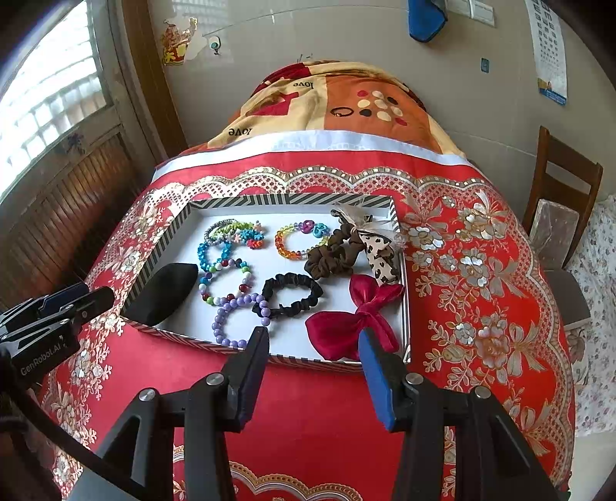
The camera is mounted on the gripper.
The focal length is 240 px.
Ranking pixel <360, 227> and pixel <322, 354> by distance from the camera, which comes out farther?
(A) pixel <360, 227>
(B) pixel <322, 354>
(A) pixel <360, 227>
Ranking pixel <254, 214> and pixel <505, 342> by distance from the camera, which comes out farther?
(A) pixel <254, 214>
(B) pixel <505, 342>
(A) pixel <254, 214>
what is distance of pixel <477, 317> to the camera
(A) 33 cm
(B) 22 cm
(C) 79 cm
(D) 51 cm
(B) 22 cm
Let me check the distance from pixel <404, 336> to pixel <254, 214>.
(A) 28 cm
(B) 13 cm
(A) 28 cm
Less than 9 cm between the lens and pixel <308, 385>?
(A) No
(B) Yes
(A) No
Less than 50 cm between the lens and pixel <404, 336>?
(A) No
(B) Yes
(B) Yes
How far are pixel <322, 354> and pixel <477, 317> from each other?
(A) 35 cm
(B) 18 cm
(B) 18 cm
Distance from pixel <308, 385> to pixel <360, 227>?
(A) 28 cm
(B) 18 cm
(B) 18 cm
